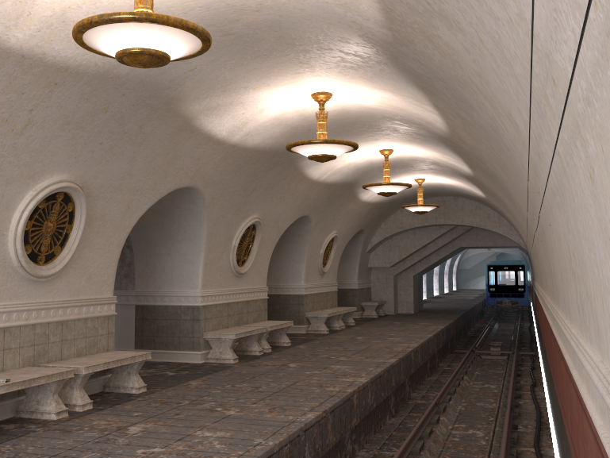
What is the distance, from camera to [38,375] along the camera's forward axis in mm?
7159

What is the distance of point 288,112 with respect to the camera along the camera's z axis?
10.4 meters

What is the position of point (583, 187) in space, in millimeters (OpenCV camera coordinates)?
(856, -128, 2187)

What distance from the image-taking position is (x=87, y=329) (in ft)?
29.4

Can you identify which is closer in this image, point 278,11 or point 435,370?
point 278,11

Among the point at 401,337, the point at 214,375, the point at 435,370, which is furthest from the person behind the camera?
the point at 435,370

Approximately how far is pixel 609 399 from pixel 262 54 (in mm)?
6408

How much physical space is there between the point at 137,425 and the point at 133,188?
3356mm

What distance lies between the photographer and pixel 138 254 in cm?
1250

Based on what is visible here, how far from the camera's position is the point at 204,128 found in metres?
9.62

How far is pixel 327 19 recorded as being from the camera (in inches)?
254

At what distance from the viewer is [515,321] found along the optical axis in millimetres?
37841

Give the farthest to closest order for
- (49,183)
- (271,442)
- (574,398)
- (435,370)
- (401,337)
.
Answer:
(435,370), (401,337), (49,183), (271,442), (574,398)

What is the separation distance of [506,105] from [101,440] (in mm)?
4743

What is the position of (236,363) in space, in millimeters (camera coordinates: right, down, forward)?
(-1157, 2280, 11949)

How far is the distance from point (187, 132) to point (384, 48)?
3632 mm

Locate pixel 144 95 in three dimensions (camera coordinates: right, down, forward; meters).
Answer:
(-1.83, -1.52, 7.96)

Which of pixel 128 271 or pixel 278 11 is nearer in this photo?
pixel 278 11

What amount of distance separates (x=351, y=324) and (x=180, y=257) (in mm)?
9234

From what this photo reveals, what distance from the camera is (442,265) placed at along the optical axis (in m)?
47.9

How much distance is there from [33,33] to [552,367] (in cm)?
661

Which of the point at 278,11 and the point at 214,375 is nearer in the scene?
the point at 278,11

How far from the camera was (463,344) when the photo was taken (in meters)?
25.1
